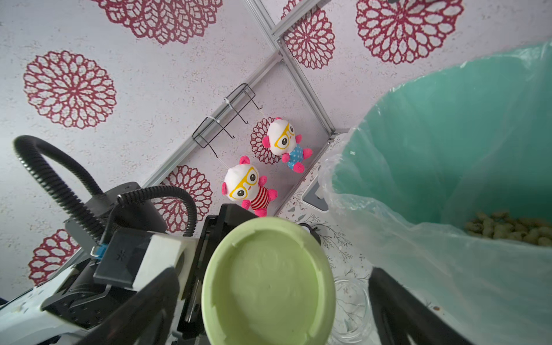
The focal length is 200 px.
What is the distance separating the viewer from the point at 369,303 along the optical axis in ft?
1.20

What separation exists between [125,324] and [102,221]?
130 millimetres

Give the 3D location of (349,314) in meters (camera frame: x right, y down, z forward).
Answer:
(0.139, 0.251, 0.377)

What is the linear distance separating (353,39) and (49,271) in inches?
38.68

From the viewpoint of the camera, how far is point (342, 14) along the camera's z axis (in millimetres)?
501

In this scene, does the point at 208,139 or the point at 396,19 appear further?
the point at 208,139

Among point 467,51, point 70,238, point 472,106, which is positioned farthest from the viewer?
point 70,238

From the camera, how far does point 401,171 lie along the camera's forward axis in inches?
12.21

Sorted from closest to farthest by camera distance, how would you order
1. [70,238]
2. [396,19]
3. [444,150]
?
[444,150], [396,19], [70,238]

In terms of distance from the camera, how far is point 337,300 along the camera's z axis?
1.321 ft

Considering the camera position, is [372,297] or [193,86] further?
[193,86]

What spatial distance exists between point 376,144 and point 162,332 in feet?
0.98

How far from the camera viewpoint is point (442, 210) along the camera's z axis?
1.079ft

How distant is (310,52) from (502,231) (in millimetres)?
628

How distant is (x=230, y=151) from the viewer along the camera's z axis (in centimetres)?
68.4

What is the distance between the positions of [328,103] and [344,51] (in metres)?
0.22

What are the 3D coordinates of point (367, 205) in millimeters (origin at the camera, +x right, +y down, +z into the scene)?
(81, 27, 176)

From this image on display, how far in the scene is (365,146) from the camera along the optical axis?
0.27m

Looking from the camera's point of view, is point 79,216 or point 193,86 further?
point 193,86

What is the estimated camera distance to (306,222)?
0.59 meters

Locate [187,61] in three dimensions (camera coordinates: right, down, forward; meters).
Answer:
(-0.268, -0.316, 0.585)

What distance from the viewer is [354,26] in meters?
0.51

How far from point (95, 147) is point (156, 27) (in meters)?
0.35
